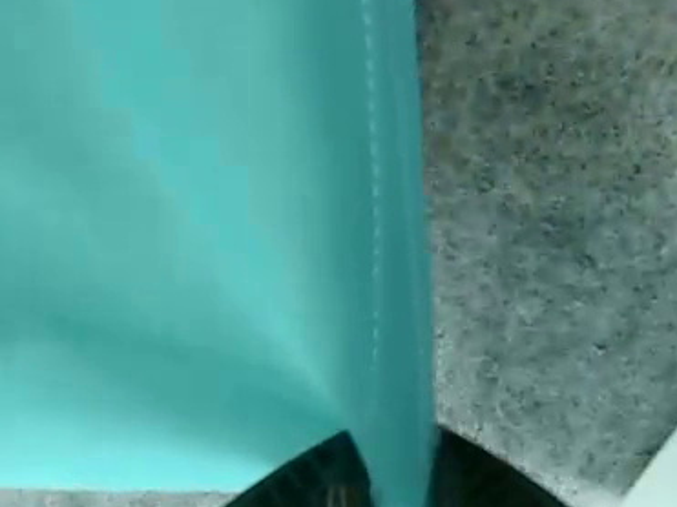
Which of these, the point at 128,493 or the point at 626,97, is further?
the point at 128,493

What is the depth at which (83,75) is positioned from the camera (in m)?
0.130

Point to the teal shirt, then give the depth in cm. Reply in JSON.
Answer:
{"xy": [114, 183], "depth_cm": 13.8}

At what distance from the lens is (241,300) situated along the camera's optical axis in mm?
146

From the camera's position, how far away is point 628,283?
0.544 feet

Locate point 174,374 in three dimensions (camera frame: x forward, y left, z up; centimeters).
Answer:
(15.0, 2.9, -2.2)

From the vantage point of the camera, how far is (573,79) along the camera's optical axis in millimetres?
149

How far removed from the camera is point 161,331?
14.8cm

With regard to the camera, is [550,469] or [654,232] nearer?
[654,232]

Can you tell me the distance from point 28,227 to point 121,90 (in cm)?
2.8

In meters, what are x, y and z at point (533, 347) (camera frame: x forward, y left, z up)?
(0.171, -0.041, -0.020)

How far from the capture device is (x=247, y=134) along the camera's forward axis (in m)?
0.134

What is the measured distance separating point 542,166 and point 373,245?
3.9 centimetres

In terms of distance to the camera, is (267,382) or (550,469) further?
(550,469)

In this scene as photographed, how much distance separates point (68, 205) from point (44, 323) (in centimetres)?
2.2

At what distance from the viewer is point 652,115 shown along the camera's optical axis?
15.2 cm

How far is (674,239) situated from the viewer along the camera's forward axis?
6.38 inches

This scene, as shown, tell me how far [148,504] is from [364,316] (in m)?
0.070
